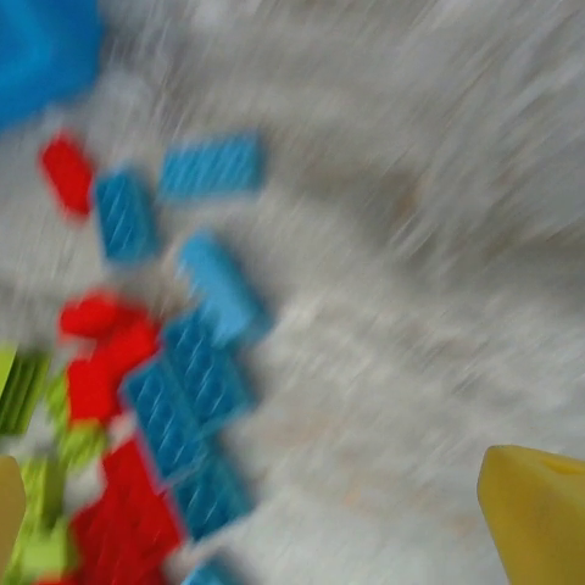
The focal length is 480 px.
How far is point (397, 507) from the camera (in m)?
0.22
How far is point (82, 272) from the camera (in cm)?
34.0
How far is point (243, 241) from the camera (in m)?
0.29
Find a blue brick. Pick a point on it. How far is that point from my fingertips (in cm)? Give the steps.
Where the fingertips would meet: pixel (250, 473), depth ≈ 9.3 cm
Blue brick: pixel (217, 167), depth ≈ 28.5 cm
Ahead = object depth - fingertip depth = 28.5 - 9.3 = 19.2 cm
Right of the fingertips ≈ -1.8 cm
Down from the fingertips ≈ -11.1 cm
Distance = √(ahead² + right² + down²) = √(19.2² + (-1.8)² + (-11.1)²) = 22.3 cm
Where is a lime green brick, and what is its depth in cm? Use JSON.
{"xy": [82, 441], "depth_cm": 29.6}
